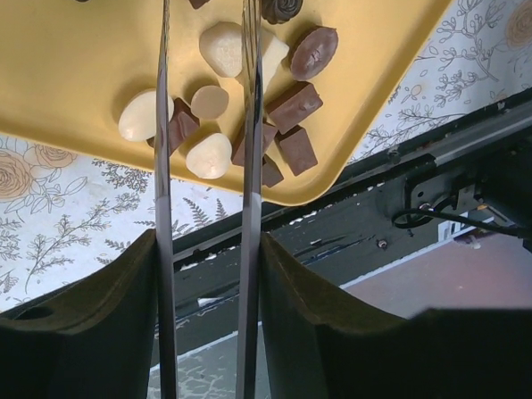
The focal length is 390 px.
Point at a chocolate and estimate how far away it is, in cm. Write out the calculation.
Pixel: (296, 103)
Opposite edges: (272, 121), (315, 90)
Apparent span = √((315 - 272)² + (121 - 90)²) = 53 px
True span ≈ 3.6 cm
Depth = focal length · true span / apparent span = 390 · 3.6 / 53 = 26.5 cm
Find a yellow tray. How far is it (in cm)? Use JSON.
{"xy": [73, 51], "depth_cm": 22.2}
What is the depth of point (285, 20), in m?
0.230
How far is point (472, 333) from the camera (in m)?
0.033
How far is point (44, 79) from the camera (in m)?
0.226
